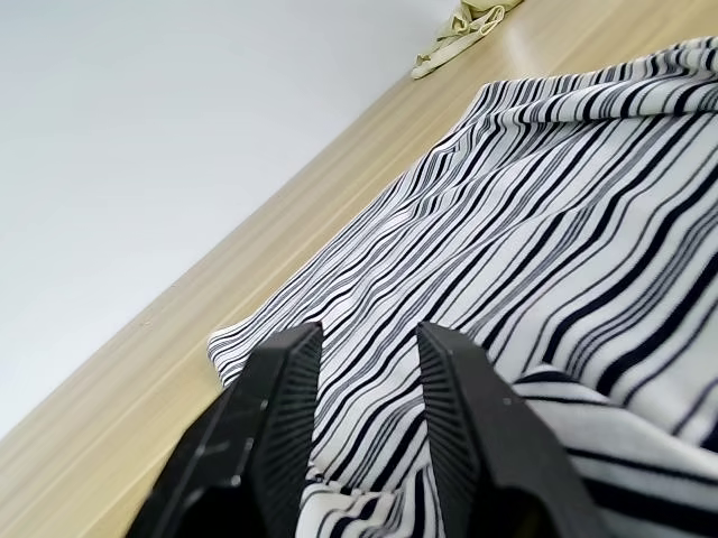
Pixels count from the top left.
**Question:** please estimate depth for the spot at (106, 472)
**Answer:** Somewhere near 25.7 cm.

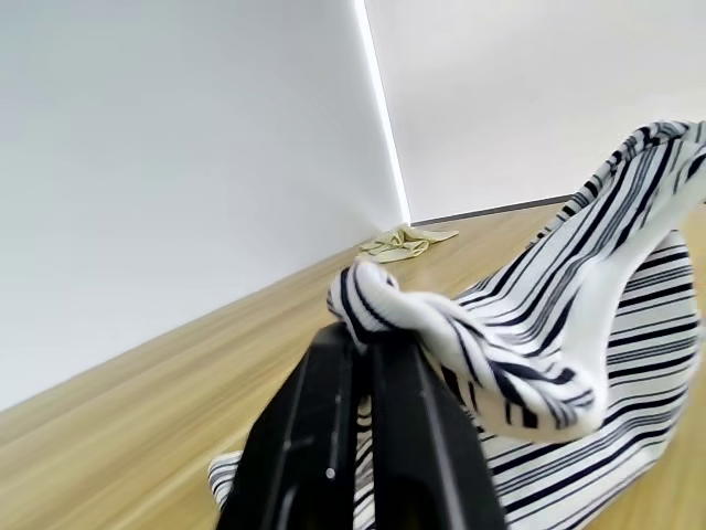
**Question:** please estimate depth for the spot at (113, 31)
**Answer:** Somewhere near 63.1 cm.

